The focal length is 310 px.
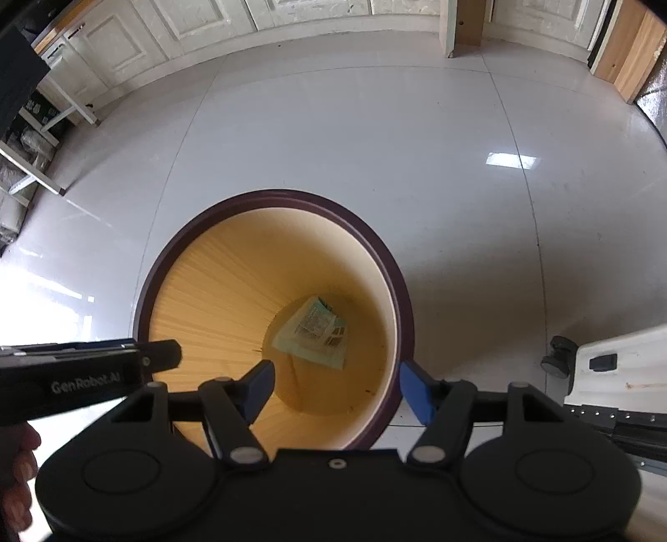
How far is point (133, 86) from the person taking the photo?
2.659ft

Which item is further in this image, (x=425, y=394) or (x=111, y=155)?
(x=111, y=155)

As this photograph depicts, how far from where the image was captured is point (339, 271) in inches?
14.37

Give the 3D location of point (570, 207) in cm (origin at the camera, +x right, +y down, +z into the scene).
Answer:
(43.3, -15.7, 45.5)

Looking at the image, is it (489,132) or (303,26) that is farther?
(303,26)

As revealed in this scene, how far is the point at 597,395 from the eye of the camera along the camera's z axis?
25.2cm

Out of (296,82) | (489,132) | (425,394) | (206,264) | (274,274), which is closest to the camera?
(425,394)

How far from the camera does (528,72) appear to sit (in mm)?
557

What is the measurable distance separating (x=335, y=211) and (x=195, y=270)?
0.161m

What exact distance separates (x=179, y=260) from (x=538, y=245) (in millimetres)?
530

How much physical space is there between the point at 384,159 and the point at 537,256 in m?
0.325

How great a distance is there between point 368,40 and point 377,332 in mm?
794

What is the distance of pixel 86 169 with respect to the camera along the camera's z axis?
0.748 metres

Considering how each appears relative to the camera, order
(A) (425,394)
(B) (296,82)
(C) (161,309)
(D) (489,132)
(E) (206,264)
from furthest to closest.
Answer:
(B) (296,82)
(D) (489,132)
(E) (206,264)
(C) (161,309)
(A) (425,394)

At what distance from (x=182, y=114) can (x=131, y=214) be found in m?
0.329

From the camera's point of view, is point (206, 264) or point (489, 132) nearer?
point (206, 264)

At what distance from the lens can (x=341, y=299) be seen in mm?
465

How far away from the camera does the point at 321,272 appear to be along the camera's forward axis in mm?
394

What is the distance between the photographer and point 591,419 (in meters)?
0.250

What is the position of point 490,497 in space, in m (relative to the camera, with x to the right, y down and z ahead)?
(0.027, 0.037, 0.042)

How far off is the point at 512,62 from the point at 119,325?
1.171 m

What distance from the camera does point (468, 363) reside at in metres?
0.426

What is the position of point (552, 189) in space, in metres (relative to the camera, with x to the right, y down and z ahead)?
(0.404, -0.194, 0.470)
